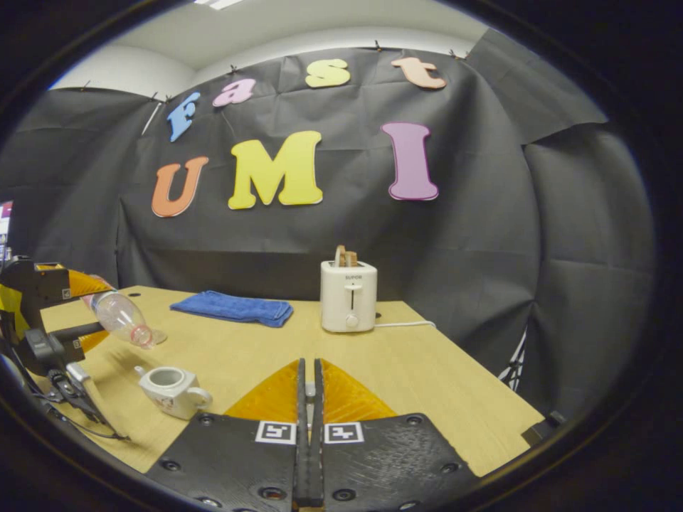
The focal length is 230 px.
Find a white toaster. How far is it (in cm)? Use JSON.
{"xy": [348, 281], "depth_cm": 47.2}
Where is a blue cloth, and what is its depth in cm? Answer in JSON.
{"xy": [212, 304], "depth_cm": 61.5}
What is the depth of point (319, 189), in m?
0.701
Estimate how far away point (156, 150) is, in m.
0.859
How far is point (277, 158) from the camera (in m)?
0.735
